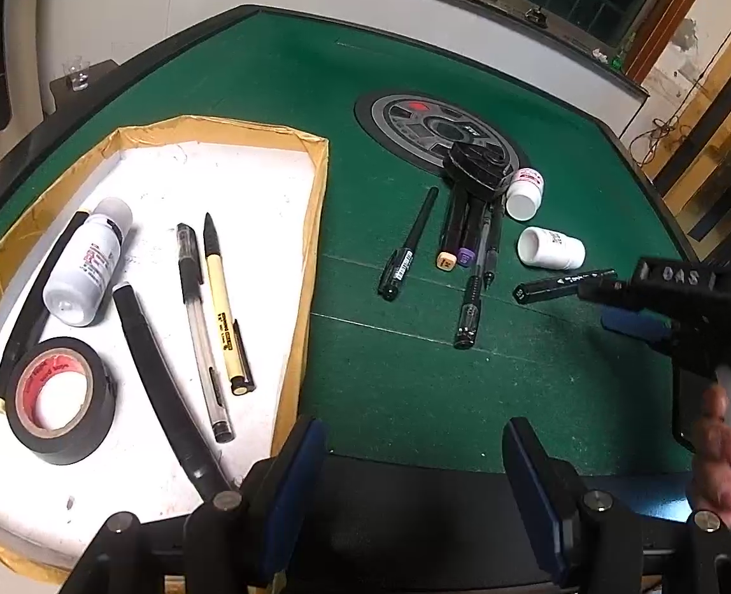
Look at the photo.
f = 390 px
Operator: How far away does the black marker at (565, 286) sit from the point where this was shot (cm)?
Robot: About 29.5 cm.
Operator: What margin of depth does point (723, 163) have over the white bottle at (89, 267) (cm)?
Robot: About 87.1 cm.
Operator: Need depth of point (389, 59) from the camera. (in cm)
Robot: About 57.5 cm.
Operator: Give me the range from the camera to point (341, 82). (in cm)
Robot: About 45.6 cm.
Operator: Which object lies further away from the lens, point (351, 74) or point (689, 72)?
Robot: Point (689, 72).
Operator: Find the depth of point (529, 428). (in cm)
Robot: About 9.6 cm.
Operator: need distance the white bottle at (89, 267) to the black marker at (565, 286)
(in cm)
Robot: About 33.5 cm.
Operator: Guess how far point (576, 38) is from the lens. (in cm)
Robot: About 112.7 cm.
